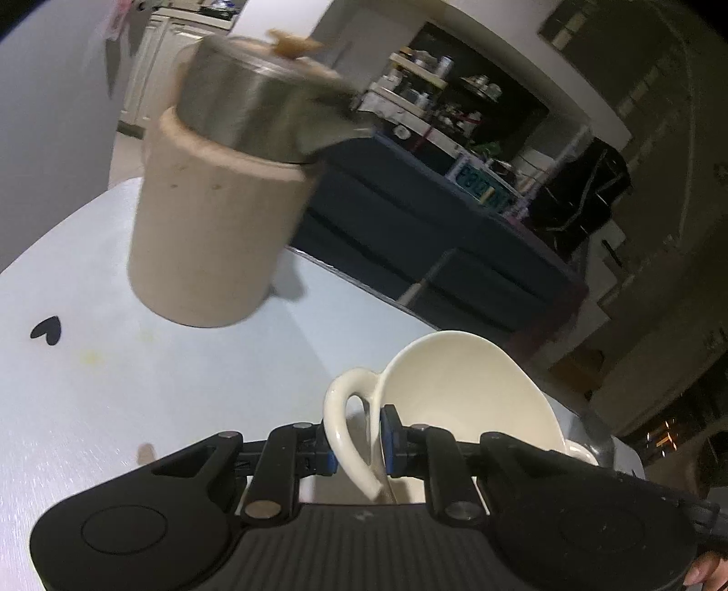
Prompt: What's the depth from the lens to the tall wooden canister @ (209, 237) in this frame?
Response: 22.0 centimeters

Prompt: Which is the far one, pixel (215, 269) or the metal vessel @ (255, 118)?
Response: Pixel (215, 269)

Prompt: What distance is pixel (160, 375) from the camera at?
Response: 23.9 centimeters

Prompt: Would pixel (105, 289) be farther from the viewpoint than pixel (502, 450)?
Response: Yes

